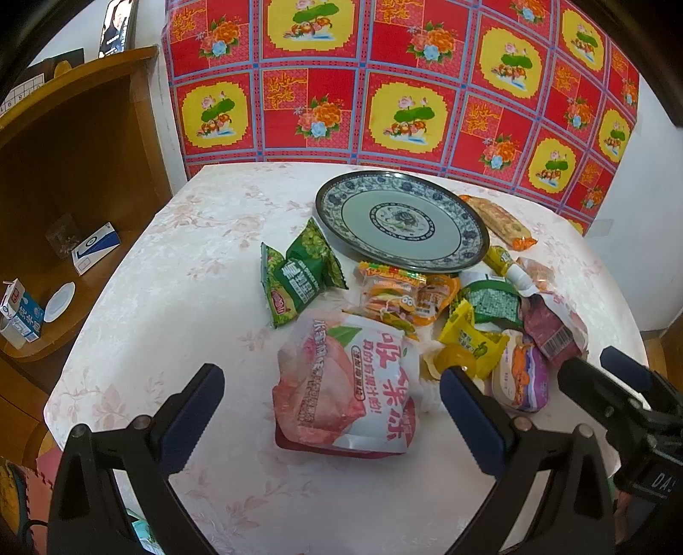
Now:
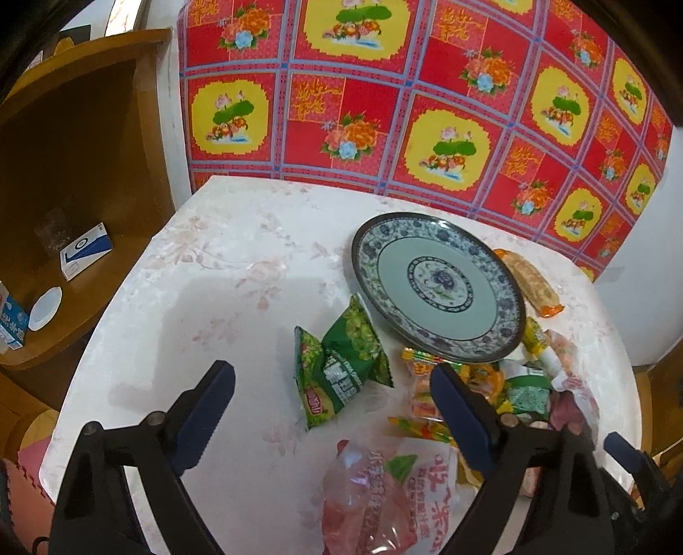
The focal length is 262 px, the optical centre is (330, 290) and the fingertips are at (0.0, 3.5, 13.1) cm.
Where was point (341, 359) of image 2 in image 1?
[296, 260]
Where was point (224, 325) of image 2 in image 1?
[212, 262]
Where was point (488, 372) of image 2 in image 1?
[444, 279]
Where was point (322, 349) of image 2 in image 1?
[284, 258]
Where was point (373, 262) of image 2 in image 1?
[338, 208]
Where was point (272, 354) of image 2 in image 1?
[250, 278]
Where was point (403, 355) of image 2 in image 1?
[359, 267]
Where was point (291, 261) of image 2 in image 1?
[269, 215]
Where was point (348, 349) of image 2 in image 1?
[304, 255]
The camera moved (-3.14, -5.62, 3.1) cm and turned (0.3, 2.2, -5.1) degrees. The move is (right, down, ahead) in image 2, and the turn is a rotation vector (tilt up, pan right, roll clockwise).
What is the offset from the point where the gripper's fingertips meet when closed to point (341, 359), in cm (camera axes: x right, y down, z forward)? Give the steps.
Same point in image 1: (296, 260)
Lens distortion: small
Without the rotation = (296, 260) rotated by (-0.3, -2.2, 5.1) degrees = (289, 258)
Shift in y = 258 − 359 = -101 px
Pixels from centre = 258 − 290 = -32 px
Depth = (focal length × move down − pixels from centre × move ahead) ÷ shift = (262 × (-5.62) − (-32) × 3.1) ÷ (-101) = (-1472.44 − (-99.2)) ÷ (-101) = -1373.24 ÷ (-101) = 13.6 cm
Right of the camera = (x − centre x) × depth ÷ focal length = (341 − 330) × 13.6 ÷ 262 = 0.6 cm
Down from the camera = (y − centre y) × depth ÷ focal length = (359 − 290) × 13.6 ÷ 262 = 3.6 cm
From the fingertips = (right, down, depth) − fingertips = (0.6, 3.6, 13.6) − (0.0, 3.5, 13.1) = (0.6, 0.1, 0.5) cm
Between the fingers? yes
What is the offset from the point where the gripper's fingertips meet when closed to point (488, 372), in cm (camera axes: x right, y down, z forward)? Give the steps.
Same point in image 1: (444, 279)
Lens distortion: too large to triangulate
Depth ≈ 15.0 cm
Right of the camera ≈ 10.9 cm
Down from the camera ≈ 5.6 cm
From the fingertips = (right, down, depth) − fingertips = (10.9, 5.6, 15.0) − (0.0, 3.5, 13.1) = (10.9, 2.1, 1.9) cm
Between the fingers? no
